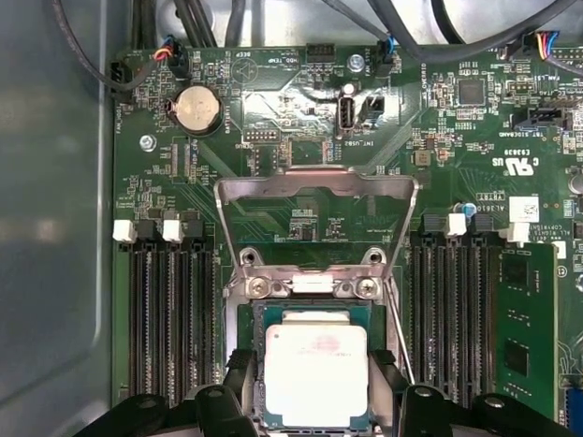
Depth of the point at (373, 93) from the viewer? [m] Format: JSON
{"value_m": 0.167}
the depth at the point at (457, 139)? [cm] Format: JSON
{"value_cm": 16.5}
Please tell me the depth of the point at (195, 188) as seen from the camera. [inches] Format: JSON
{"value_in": 6.6}
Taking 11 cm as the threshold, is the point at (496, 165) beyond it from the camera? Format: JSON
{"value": true}
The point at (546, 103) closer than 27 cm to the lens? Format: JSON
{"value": true}
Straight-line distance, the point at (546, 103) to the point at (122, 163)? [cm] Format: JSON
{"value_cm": 19.1}
